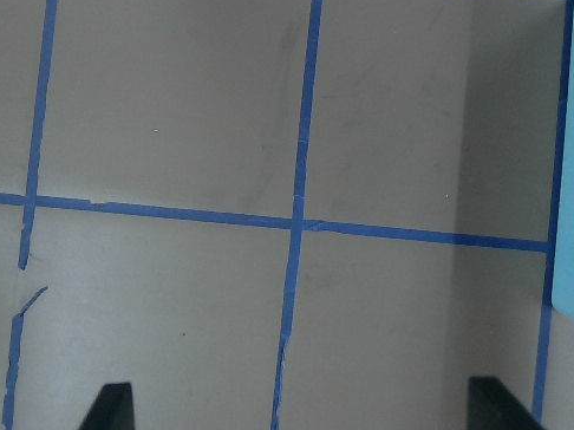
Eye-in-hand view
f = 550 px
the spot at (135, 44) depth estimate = 19.4 inches
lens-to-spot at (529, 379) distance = 20.7 inches
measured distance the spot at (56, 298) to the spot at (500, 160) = 17.0 inches
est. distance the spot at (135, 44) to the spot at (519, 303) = 16.9 inches
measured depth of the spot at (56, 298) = 19.5 inches
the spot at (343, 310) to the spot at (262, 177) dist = 5.6 inches
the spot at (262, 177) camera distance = 19.9 inches
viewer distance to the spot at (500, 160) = 20.4 inches
